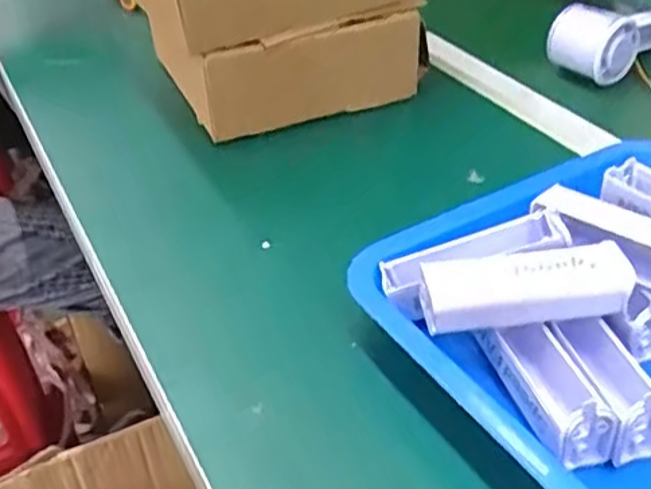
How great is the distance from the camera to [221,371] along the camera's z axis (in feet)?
3.178

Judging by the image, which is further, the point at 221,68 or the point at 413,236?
the point at 221,68

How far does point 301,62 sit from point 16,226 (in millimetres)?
472

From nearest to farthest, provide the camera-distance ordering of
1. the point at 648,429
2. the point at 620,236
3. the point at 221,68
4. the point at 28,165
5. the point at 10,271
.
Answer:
1. the point at 648,429
2. the point at 620,236
3. the point at 221,68
4. the point at 10,271
5. the point at 28,165

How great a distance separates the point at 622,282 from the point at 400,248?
125mm

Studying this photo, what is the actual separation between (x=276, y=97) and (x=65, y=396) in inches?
32.22

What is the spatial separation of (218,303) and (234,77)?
41.8cm

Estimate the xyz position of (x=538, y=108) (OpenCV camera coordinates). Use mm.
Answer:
(197, -125, 717)

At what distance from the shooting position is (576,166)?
20.38 inches

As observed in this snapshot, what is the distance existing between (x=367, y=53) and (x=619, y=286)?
353 millimetres

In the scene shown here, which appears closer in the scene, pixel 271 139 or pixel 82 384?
pixel 271 139

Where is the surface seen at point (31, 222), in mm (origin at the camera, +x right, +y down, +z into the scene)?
(-352, -26, 935)

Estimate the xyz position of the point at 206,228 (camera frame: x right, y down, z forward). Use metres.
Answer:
(-0.138, -0.019, 0.902)

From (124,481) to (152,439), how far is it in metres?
0.053

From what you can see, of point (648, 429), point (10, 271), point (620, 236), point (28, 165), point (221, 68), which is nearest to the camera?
point (648, 429)

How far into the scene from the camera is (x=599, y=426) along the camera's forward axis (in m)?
0.344

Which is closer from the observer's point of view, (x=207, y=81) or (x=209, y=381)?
(x=207, y=81)

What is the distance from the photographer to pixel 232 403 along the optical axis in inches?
38.40

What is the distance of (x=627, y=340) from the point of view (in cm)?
40.2

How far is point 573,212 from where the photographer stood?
42.1cm

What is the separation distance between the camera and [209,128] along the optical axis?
0.666 m

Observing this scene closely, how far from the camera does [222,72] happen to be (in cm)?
60.1

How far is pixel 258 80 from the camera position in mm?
634
